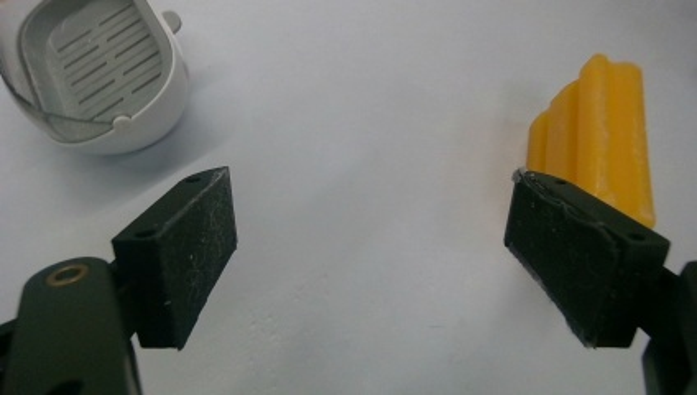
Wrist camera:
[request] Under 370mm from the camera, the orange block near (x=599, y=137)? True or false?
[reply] true
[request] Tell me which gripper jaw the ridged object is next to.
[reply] The ridged object is next to the right gripper jaw.
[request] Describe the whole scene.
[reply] Two black gripper jaws are open over a plain white surface. A yellow-orange ridged block stands by the right jaw, and a whitish rounded container with a slotted grey inside is at the upper left. The middle of the surface is empty.
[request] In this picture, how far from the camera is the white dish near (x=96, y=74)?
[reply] 220mm
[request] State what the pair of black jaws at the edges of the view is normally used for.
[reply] Gripping and holding objects
